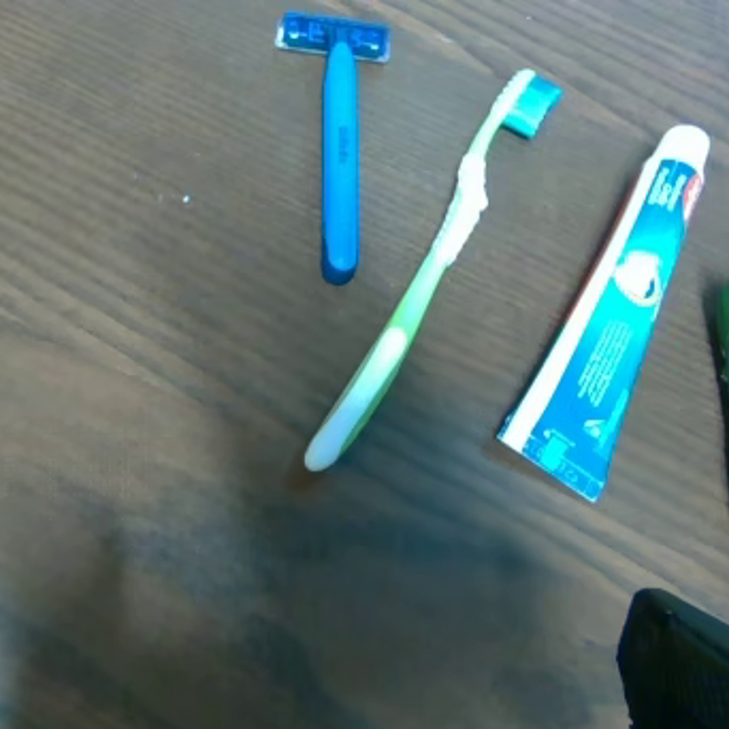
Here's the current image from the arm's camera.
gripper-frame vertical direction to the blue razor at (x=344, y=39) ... Up.
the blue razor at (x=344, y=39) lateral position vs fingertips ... 2.5 cm right.
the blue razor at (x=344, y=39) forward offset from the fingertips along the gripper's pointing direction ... 21.6 cm.
